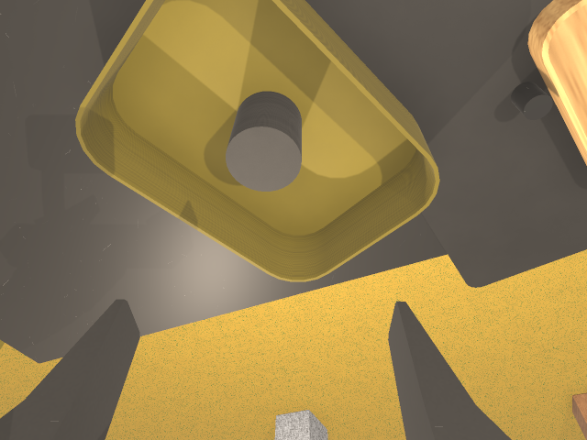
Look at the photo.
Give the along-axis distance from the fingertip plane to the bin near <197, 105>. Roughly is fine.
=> 26cm
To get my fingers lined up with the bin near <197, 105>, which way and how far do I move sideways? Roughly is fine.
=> 8cm to the left
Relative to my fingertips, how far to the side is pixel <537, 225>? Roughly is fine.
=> 26cm to the right
